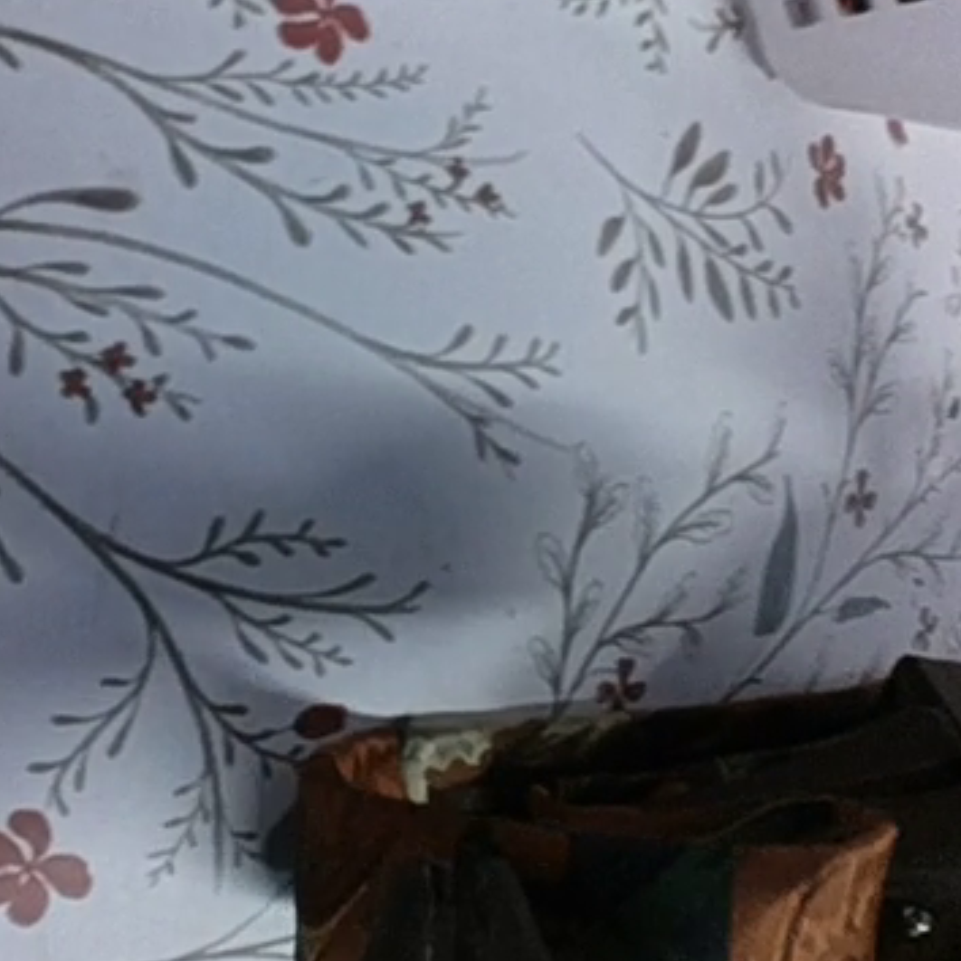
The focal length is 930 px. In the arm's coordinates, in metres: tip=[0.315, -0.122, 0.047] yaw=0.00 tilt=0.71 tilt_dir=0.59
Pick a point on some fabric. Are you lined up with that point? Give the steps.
Fabric: at (240, 283)
Going straight down, the gripper lands at: (358, 820)
Gap right in the picture ≈ -0.005 m
Gap up in the picture ≈ 0.069 m
Picture right, in the arm's axes = (cos(yaw), sin(yaw)) = (cos(0.00), sin(0.00)) = (1.000, 0.000)
Picture up, in the arm's axes = (-sin(yaw), cos(yaw)) = (0.000, 1.000)
Move = gap right * picture right + gap up * picture up = -0.005 * (1.000, 0.000) + 0.069 * (0.000, 1.000) = (-0.005, 0.069) m
New position = tip + move = (0.315, -0.122) + (-0.005, 0.069) = (0.310, -0.053) m
Length of the move = sqrt((-0.005)^2 + 0.069^2) = 0.069 m
Lined up (within 0.02 m)? 0.069 >= 0.02, so no
